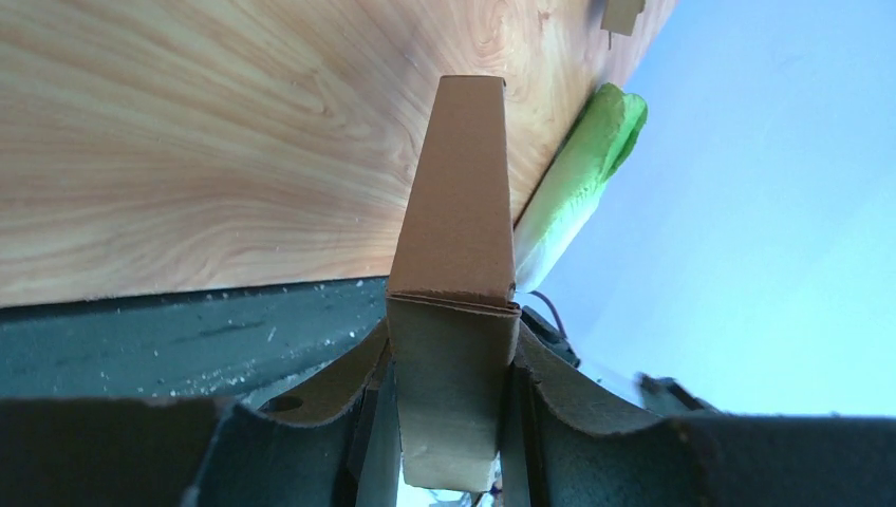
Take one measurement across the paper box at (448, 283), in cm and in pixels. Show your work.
Physical size ≈ 2.6 cm
Endpoints: (388, 283), (512, 283)
Size in pixels = 512 - 388 = 124 px
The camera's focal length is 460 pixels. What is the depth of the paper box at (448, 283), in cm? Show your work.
Distance = focal length · physical size / size in pixels = 460 · 2.6 / 124 = 9.6 cm
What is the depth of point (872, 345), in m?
0.70
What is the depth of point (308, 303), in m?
0.24
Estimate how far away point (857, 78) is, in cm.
71.4
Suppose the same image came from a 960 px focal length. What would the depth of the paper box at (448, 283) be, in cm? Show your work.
Distance = focal length · physical size / size in pixels = 960 · 2.6 / 124 = 20.1 cm
